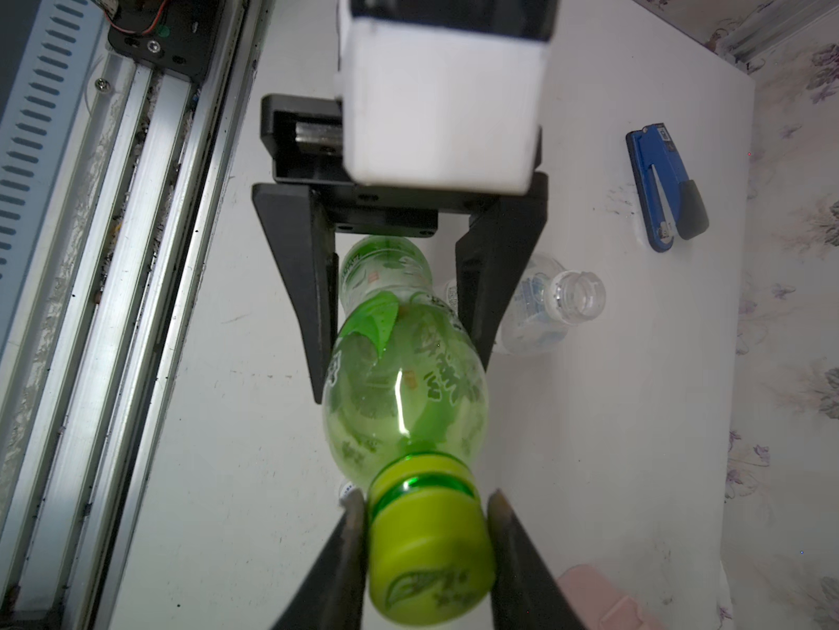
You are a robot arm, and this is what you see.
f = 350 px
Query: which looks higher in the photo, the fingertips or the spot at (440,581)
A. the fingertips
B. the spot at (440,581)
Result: A. the fingertips
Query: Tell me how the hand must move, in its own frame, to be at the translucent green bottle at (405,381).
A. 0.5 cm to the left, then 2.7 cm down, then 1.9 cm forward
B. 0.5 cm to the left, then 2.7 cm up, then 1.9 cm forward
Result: B. 0.5 cm to the left, then 2.7 cm up, then 1.9 cm forward
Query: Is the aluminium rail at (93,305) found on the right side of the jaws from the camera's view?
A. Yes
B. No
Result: B. No
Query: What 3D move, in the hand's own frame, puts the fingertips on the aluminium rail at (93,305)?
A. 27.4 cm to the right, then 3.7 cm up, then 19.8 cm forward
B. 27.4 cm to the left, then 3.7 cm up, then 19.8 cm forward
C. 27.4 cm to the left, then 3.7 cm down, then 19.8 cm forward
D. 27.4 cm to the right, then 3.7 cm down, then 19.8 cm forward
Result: C. 27.4 cm to the left, then 3.7 cm down, then 19.8 cm forward
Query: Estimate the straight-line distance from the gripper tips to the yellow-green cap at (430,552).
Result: 2.5 cm
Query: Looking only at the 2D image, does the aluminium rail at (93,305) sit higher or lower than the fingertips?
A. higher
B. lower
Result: A. higher
